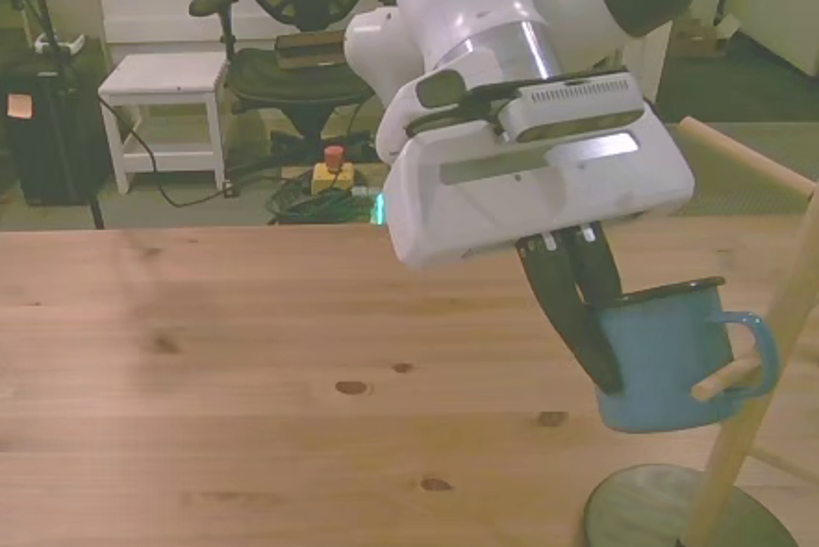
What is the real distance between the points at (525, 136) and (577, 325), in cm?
12.2
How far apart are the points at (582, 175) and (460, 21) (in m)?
0.124
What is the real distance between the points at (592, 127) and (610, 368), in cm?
15.7
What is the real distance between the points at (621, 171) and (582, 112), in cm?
4.6
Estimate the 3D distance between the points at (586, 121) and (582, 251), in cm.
8.8
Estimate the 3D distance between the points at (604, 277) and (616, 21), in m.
0.187
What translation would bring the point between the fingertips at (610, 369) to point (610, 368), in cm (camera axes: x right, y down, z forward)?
-0.5, -0.3, -1.2
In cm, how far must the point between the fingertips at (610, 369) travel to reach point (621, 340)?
1.9
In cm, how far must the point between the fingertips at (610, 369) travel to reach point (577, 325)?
3.3
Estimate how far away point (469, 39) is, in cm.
45.4
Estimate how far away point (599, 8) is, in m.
0.494
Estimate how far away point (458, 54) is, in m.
0.458
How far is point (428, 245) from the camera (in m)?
0.428
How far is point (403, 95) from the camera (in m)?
0.436
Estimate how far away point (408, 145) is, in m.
0.432
